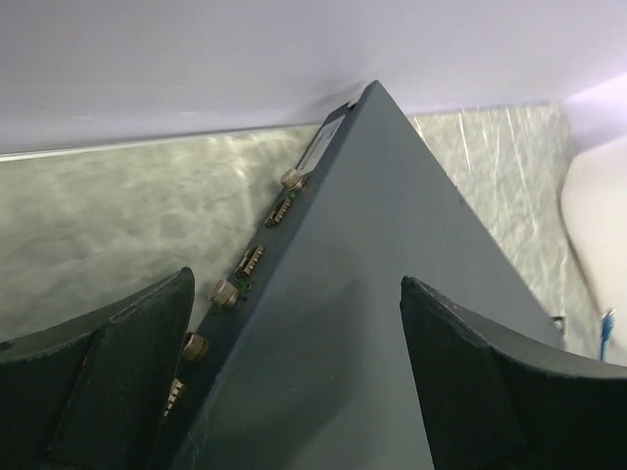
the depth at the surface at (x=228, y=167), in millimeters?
192
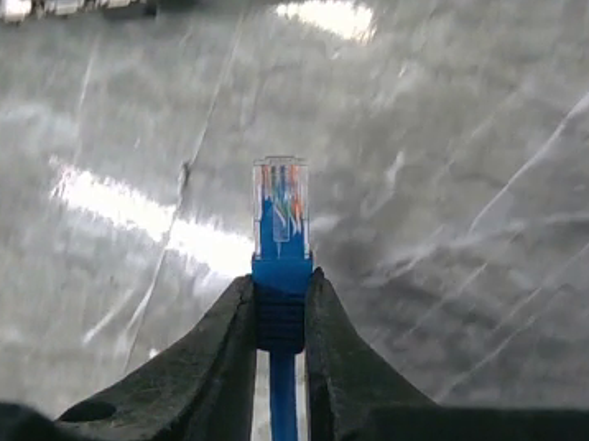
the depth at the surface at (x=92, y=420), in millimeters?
71
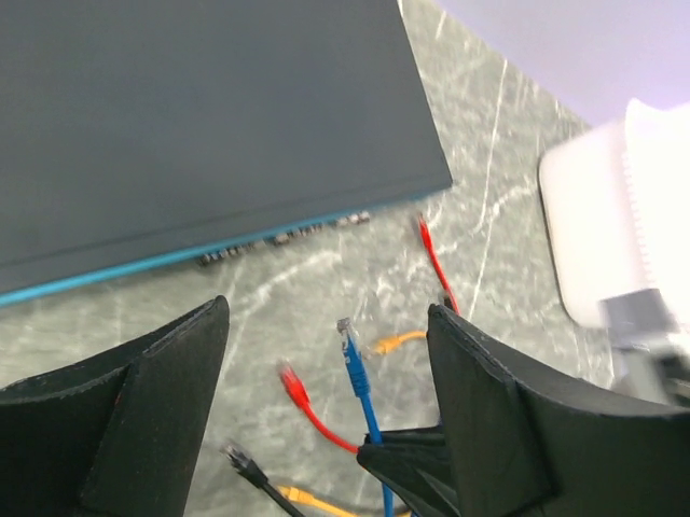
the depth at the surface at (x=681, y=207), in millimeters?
716
